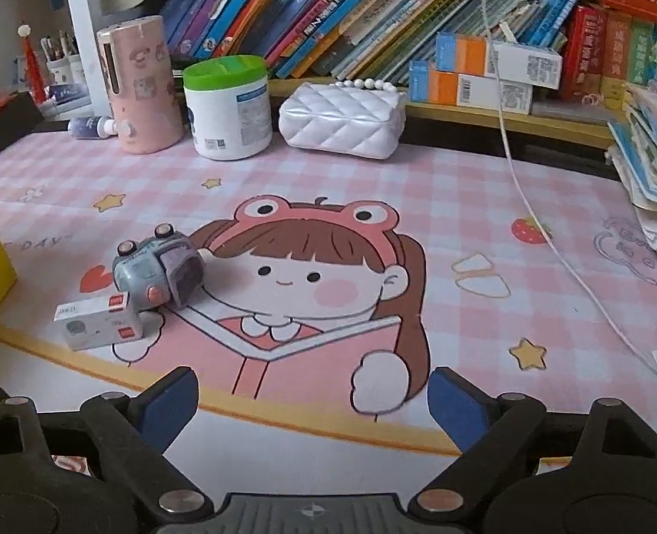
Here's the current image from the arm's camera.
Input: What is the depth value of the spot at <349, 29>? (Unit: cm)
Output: 50.2
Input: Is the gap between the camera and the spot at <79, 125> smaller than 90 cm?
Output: yes
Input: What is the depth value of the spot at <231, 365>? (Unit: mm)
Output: 255
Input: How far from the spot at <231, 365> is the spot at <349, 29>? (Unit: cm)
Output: 44.6
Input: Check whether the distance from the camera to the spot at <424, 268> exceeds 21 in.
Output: no
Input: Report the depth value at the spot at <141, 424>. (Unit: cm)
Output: 9.5
